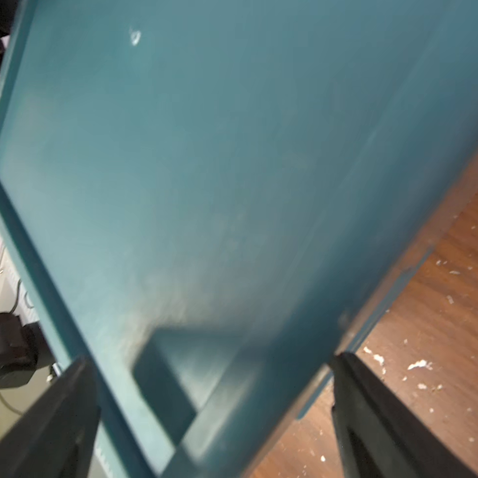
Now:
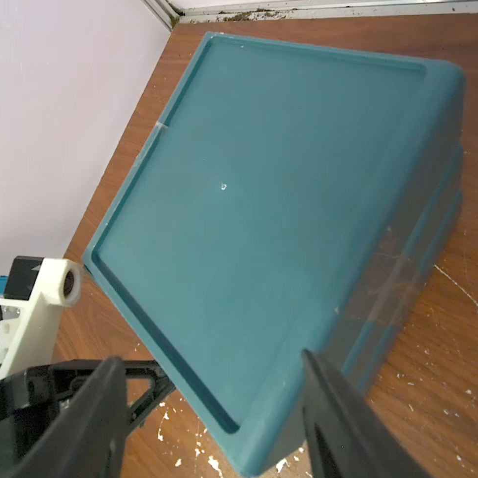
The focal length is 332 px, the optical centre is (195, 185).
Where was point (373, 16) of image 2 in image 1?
out of view
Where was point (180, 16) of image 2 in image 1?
out of view
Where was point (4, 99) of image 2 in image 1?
out of view
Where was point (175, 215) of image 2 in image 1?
[93, 43]
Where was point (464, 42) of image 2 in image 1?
out of view
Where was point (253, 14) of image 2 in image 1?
out of view
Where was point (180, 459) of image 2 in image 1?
hidden
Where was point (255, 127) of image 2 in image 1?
out of view
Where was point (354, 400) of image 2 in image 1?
on the gripper
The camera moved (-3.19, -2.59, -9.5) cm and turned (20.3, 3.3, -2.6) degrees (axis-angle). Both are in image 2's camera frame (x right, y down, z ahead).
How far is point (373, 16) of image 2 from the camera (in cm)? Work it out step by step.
Same point in image 1: out of view, so can't triangulate
Depth ≈ 46.7 cm
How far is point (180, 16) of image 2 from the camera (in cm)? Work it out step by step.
Same point in image 1: out of view, so can't triangulate
Depth ≈ 75.2 cm
